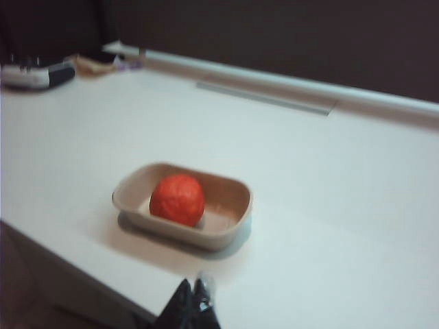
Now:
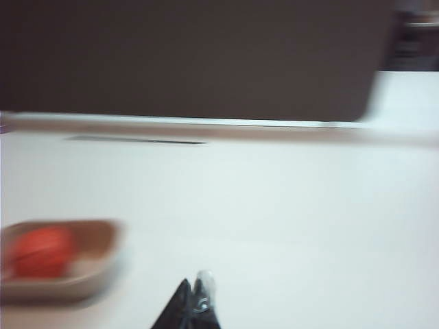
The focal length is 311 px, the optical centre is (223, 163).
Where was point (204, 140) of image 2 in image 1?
[328, 110]
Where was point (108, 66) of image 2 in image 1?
[242, 16]
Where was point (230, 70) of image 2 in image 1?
[380, 33]
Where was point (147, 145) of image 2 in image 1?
[267, 106]
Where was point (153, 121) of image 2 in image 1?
[274, 81]
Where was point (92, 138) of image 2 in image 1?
[214, 90]
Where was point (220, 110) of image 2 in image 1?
[354, 78]
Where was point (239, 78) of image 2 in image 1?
[389, 45]
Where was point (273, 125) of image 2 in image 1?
[415, 105]
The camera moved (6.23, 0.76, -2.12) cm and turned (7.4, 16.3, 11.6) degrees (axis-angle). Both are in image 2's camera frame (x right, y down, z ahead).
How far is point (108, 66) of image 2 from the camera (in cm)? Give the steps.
In image 1: (242, 16)
Lens distortion: small
Without the rotation = (242, 16) rotated by (-7.4, -16.3, -11.6) degrees = (128, 66)
Shift in x = 128 − 108 = 20 px
Pixels from centre = 128 − 223 = -95 px
Depth = (focal length × move right − pixels from centre × move ahead) ÷ shift = (311 × 6.23 − (-95) × (-2.12)) ÷ 20 = (1937.53 − 201.4) ÷ 20 = 1736.13 ÷ 20 = 86.8 cm
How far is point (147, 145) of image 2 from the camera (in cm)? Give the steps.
In image 1: (267, 106)
Lens distortion: small
Without the rotation = (267, 106) rotated by (-7.4, -16.3, -11.6) degrees = (170, 148)
Shift in x = 170 − 147 = 23 px
Pixels from centre = 170 − 223 = -53 px
Depth = (focal length × move right − pixels from centre × move ahead) ÷ shift = (311 × 6.23 − (-53) × (-2.12)) ÷ 23 = (1937.53 − 112.36) ÷ 23 = 1825.17 ÷ 23 = 79.4 cm
